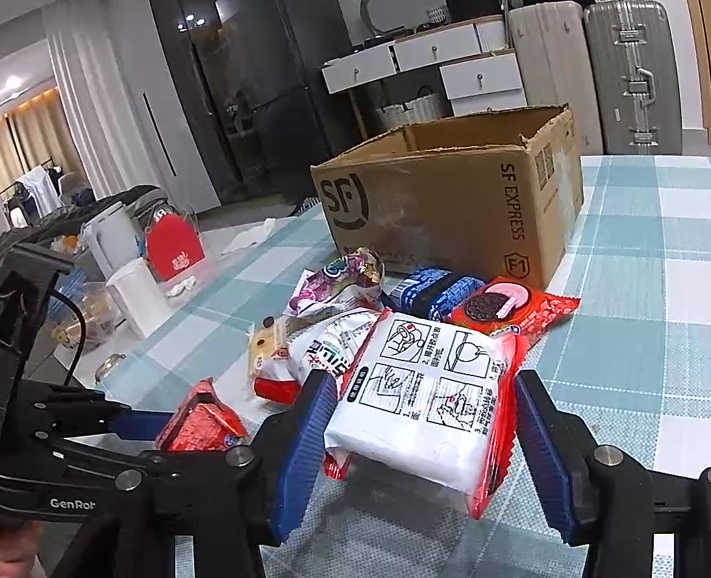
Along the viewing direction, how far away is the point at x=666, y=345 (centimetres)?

About 17.1 centimetres

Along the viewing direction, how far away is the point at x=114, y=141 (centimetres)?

About 288.7 centimetres

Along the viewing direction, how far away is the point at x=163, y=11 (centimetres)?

About 223.6 centimetres

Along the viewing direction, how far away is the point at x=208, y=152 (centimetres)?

About 285.0 centimetres

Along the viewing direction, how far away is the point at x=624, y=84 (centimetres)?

About 114.9 centimetres

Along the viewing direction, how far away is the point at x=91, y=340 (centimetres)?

About 72.2 centimetres

